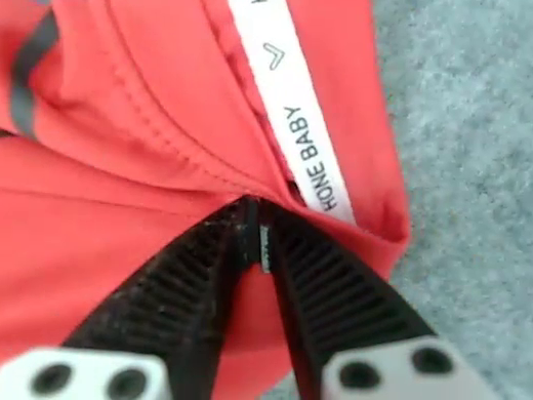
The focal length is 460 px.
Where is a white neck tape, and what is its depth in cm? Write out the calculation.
Location: (291, 103)
Opposite edges: (265, 105), (313, 87)
Size in the image = sqrt((313 - 265)^2 + (105 - 87)^2) = 51 px
Physical size ≈ 1.2 cm
Distance = focal length * physical size / size in the image = 460 * 1.2 / 51 = 10.8 cm
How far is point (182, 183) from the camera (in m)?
0.114
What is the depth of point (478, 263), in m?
0.135
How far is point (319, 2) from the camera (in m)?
0.106
